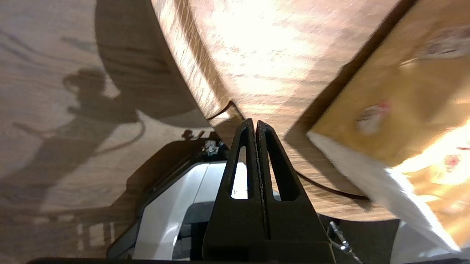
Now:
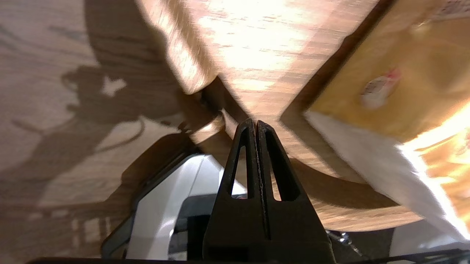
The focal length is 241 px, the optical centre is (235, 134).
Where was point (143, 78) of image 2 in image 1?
[149, 87]
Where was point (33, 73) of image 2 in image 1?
[44, 82]
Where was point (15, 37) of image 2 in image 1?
[29, 48]
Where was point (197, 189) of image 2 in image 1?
[202, 196]
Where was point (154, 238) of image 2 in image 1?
[159, 244]
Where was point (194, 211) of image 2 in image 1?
[198, 217]
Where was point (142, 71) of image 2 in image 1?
[148, 80]
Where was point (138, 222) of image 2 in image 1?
[144, 227]
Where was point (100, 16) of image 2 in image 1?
[110, 27]
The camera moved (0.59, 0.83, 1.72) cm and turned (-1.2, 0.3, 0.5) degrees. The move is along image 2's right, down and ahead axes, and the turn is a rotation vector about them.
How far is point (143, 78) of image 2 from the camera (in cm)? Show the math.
In image 1: (149, 87)
Lens distortion: small
With the camera's turn undone = (149, 87) rotated by (1.2, -0.3, -0.5) degrees = (147, 82)
Disparity in x = 147 − 143 = 4 px, too small to triangulate
Depth ≈ 69.2 cm
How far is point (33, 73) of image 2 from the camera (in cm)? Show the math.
In image 1: (44, 82)
Lens distortion: small
With the camera's turn undone = (44, 82) rotated by (1.2, -0.3, -0.5) degrees = (41, 78)
Disparity in x = 41 − 33 = 8 px, too small to triangulate
Depth ≈ 61.4 cm
